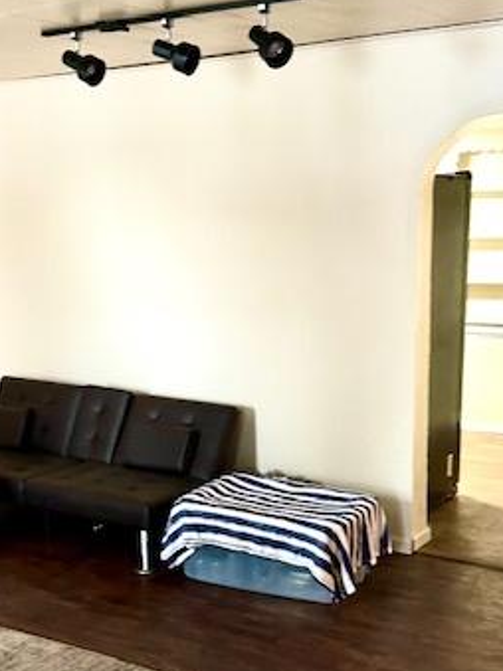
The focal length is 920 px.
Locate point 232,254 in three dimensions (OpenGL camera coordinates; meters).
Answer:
(-0.10, 0.41, -4.77)

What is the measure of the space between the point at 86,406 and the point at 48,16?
215 centimetres

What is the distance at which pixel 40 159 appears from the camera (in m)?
5.39

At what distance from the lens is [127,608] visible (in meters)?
3.85

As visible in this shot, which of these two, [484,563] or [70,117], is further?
[70,117]

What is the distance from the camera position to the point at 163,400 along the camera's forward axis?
4.93 metres

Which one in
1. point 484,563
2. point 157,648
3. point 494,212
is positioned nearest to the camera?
point 157,648

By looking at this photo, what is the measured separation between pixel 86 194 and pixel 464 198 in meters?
2.09

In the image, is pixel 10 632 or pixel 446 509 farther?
pixel 446 509

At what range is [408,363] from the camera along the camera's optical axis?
433 cm

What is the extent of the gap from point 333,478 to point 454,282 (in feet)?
4.35

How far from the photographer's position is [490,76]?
3993 mm

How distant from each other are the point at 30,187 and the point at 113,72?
885 mm

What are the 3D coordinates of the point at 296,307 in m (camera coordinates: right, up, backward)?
(0.22, 0.13, -4.62)

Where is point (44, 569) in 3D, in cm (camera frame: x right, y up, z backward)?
(-99, -112, -433)

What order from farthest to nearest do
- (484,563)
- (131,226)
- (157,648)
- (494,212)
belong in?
(494,212) → (131,226) → (484,563) → (157,648)

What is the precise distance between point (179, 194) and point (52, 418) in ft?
4.76

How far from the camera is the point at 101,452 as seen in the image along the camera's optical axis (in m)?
4.97

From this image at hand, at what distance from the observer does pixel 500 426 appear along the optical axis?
22.6ft

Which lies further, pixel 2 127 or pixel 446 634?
pixel 2 127

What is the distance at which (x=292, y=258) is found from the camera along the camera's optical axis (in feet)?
15.1

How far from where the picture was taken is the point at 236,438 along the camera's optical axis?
485 cm

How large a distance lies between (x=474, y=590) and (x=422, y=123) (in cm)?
207
